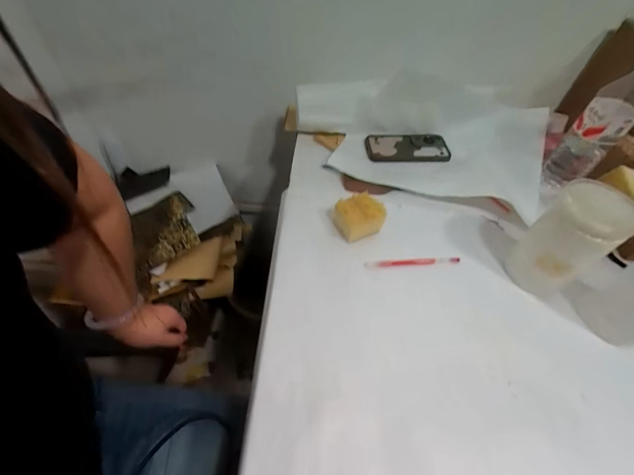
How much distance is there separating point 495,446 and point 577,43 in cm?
72.2

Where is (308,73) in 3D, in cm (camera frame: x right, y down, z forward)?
(-1.5, -27.7, 54.1)

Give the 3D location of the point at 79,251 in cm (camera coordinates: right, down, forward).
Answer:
(-27.2, 1.6, 36.7)

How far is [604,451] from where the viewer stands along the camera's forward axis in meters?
0.336

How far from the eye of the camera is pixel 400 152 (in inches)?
25.84

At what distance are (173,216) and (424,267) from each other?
0.621 metres

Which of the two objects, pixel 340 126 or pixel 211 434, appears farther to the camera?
pixel 340 126

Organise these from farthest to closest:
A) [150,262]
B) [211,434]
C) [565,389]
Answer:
[150,262] → [211,434] → [565,389]

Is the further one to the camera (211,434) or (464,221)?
(464,221)

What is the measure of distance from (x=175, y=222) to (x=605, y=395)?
0.843 m

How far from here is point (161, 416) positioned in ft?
1.461

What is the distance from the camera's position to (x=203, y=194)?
2.741ft

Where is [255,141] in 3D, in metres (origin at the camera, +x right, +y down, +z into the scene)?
(-0.162, -0.251, 0.841)

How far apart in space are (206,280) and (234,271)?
83 mm

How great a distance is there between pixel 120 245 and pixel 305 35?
1.256 ft

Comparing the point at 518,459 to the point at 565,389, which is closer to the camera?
the point at 518,459

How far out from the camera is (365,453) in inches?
13.16

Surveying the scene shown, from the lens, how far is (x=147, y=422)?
434 millimetres

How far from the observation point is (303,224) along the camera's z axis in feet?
1.819

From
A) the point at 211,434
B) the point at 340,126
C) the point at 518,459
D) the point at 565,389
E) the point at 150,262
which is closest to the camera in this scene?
the point at 518,459

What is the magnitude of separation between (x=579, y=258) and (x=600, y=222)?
54 millimetres

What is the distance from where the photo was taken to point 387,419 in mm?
354

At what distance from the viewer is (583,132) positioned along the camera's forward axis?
539 millimetres
